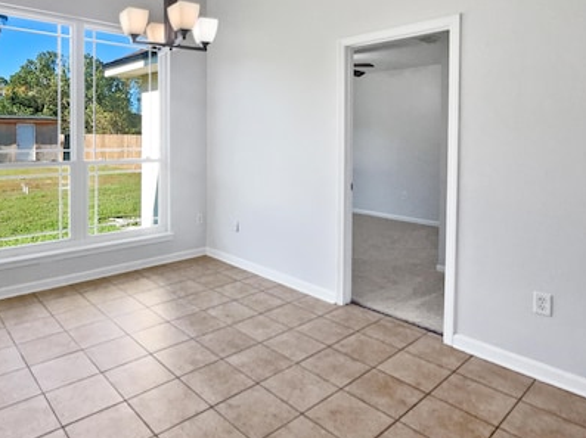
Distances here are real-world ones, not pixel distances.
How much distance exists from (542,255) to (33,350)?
3171mm

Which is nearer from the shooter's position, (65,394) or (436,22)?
(65,394)

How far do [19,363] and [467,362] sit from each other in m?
2.76

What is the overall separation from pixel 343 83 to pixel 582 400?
2.52 m

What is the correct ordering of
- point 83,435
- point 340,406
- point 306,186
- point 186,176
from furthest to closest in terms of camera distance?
point 186,176
point 306,186
point 340,406
point 83,435

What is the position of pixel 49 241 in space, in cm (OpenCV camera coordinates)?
(-227, 21, 378)

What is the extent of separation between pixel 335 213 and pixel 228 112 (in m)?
1.73

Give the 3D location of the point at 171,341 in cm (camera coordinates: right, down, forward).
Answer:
(-84, 83, 294)

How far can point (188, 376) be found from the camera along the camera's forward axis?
8.27 ft

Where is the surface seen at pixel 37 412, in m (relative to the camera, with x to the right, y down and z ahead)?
(-1.29, 0.97, 2.08)

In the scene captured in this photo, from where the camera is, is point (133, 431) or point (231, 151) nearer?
point (133, 431)

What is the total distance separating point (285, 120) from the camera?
4.05m

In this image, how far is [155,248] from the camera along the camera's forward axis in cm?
458

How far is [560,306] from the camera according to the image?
2727 mm

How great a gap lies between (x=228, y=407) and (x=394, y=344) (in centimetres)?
133

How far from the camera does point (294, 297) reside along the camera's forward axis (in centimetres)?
391

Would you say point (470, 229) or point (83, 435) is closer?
point (83, 435)

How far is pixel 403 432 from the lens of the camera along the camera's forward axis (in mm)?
2201

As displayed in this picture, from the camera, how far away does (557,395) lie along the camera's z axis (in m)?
2.64

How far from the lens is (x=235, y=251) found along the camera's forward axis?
15.5ft

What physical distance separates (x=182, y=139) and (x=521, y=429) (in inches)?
149

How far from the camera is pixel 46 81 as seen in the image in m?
3.58

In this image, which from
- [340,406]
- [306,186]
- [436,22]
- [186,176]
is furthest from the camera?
[186,176]
